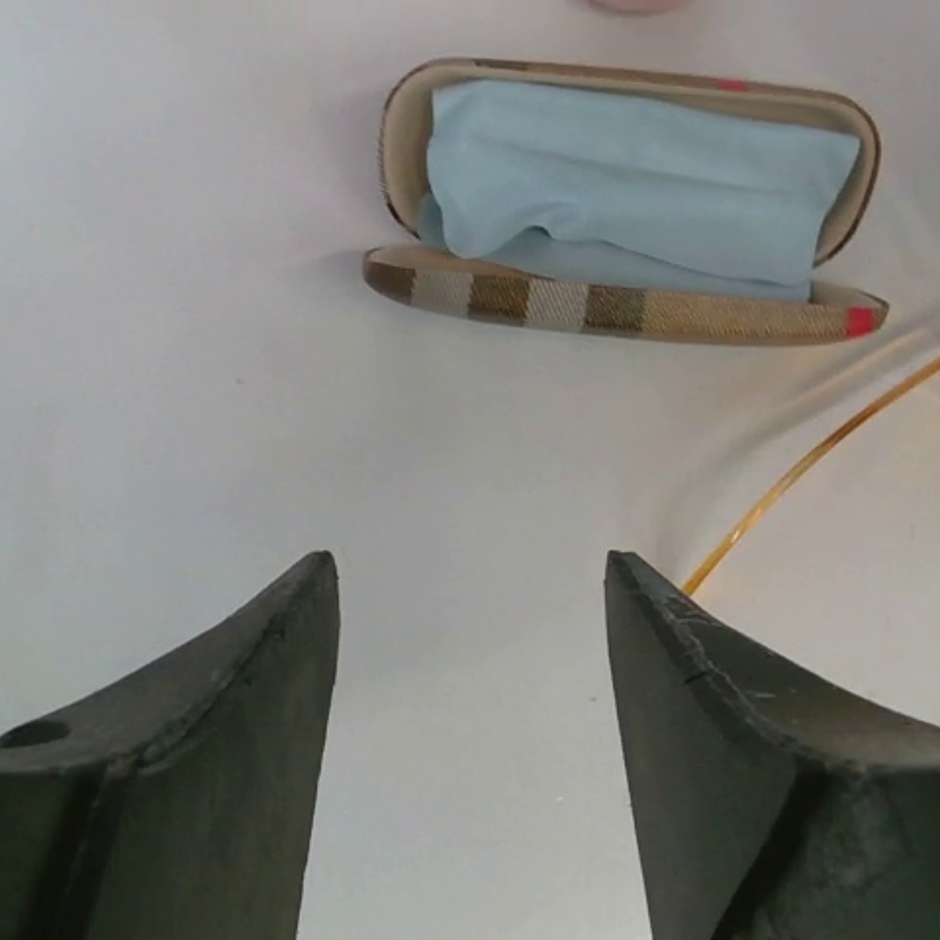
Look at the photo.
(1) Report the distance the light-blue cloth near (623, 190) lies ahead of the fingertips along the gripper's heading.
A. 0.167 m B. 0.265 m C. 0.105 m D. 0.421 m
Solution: A.
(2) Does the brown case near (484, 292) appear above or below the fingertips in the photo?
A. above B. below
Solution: A.
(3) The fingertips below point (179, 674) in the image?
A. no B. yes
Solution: A.
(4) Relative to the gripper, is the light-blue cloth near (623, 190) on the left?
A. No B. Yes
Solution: A.
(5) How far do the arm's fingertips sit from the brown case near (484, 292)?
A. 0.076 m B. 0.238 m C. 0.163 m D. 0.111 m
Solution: D.
